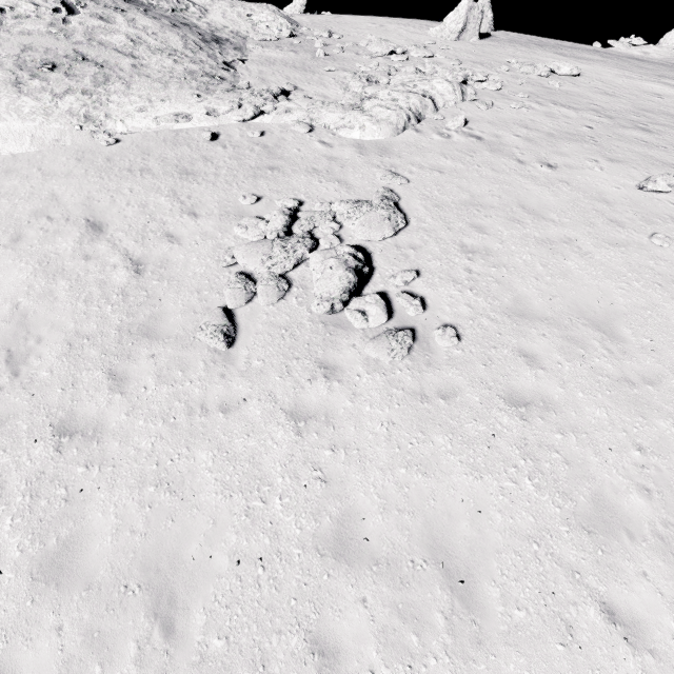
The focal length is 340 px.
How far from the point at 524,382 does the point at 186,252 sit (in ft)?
28.0

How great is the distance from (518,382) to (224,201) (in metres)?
9.25

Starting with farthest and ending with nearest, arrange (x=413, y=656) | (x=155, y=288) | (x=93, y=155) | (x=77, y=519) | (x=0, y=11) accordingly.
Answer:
(x=0, y=11), (x=93, y=155), (x=155, y=288), (x=77, y=519), (x=413, y=656)

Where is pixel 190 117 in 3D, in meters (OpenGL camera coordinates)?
(-5.73, 8.57, -13.15)

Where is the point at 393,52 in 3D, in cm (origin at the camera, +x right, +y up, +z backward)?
(342, 1728, -2044)

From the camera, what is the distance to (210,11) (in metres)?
23.0

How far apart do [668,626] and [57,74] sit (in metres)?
21.9

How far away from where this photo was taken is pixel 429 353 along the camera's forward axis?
23.4 feet

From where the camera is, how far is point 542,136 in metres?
13.2

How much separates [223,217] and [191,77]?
10.4 m

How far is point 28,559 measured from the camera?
5051 mm

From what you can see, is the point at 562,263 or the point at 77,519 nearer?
the point at 77,519

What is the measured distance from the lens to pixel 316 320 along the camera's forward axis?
760 centimetres

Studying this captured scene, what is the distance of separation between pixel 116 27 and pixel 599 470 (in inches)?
930

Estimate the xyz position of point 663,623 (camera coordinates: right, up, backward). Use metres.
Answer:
(4.59, -4.03, -4.73)

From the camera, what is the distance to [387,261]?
8703 mm

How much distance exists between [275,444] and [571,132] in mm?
16450

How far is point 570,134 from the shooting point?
1341cm

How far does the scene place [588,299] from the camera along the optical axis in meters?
8.03

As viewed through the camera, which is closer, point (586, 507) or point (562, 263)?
point (586, 507)

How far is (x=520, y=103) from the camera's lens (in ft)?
50.9

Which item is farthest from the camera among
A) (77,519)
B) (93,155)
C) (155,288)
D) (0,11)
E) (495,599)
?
(0,11)

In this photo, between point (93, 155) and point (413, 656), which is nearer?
point (413, 656)
